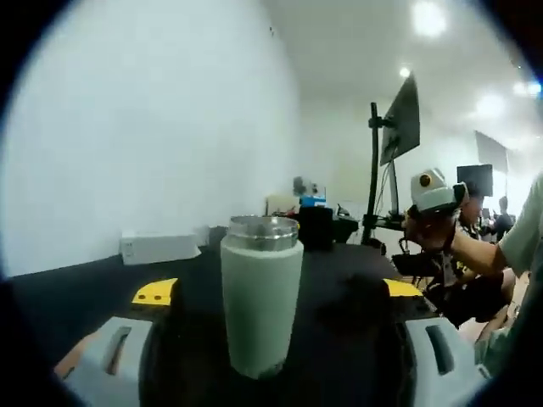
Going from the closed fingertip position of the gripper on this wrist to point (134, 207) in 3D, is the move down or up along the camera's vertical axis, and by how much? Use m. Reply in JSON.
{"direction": "up", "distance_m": 0.040}

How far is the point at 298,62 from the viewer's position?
5.496ft

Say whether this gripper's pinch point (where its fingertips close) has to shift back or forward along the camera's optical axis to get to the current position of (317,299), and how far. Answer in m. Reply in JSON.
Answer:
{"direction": "forward", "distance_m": 0.152}

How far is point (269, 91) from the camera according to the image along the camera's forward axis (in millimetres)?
1180

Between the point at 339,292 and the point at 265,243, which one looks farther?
the point at 339,292

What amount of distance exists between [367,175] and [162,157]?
7.657ft

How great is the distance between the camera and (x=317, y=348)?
0.16 metres

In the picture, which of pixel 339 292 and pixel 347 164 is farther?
pixel 347 164

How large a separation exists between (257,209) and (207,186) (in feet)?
1.83

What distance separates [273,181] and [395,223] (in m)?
1.04

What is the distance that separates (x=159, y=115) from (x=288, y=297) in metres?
0.56

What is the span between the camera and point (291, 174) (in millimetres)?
2093

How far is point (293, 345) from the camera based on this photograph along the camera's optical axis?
16.7cm

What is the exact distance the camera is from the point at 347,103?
2.13 metres

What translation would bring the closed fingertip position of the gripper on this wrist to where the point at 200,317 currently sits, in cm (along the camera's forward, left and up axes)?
(7.3, 10.2, -11.0)

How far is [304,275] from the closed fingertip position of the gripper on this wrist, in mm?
284

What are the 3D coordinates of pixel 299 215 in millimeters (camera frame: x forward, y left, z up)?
(616, -84, -43)

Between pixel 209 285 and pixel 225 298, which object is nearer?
pixel 225 298

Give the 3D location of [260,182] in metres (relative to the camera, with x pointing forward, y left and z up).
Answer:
(1.222, 0.100, 0.141)

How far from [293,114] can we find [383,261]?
190.5cm

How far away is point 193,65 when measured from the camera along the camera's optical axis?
1.531 feet

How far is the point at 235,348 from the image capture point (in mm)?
110

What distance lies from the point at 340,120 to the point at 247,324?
259.9cm

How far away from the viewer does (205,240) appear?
0.48m

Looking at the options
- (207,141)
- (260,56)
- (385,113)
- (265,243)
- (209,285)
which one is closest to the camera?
(265,243)

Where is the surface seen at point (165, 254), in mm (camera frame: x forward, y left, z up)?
(341, 250, -117)

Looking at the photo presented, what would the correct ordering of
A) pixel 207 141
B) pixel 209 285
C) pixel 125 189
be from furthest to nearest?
pixel 207 141
pixel 125 189
pixel 209 285
